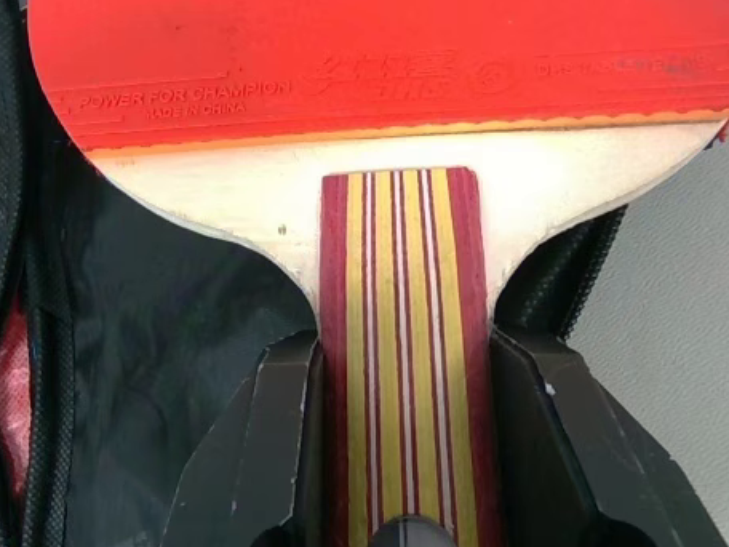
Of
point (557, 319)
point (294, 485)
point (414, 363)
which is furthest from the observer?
point (557, 319)

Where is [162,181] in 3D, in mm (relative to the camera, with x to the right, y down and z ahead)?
(-34, -15, 103)

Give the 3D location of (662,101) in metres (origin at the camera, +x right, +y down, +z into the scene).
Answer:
(0.046, -0.026, 0.100)

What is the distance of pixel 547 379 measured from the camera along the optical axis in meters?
0.071

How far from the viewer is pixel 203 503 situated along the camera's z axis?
0.059 m

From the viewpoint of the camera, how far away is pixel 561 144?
9.9 cm

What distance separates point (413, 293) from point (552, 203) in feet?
0.087

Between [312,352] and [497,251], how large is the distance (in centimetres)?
3.2

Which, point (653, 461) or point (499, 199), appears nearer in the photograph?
point (653, 461)

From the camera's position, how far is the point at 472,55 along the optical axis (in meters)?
0.104

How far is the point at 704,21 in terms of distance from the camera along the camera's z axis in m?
0.103

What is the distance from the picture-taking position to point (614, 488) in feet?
0.201

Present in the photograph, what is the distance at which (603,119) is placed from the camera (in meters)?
0.099

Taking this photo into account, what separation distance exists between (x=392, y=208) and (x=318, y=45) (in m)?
0.033

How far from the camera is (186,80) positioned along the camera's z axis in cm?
10.4

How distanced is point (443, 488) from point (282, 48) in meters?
0.073

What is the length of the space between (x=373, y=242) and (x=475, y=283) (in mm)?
16

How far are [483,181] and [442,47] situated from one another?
0.080ft

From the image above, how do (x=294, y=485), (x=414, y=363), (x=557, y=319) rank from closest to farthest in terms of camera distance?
(x=294, y=485)
(x=414, y=363)
(x=557, y=319)

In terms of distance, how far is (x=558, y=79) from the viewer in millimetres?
102

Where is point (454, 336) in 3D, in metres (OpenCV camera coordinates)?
(0.012, 0.008, 0.084)

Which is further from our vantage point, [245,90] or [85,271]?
[85,271]

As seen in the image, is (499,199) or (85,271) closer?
(499,199)
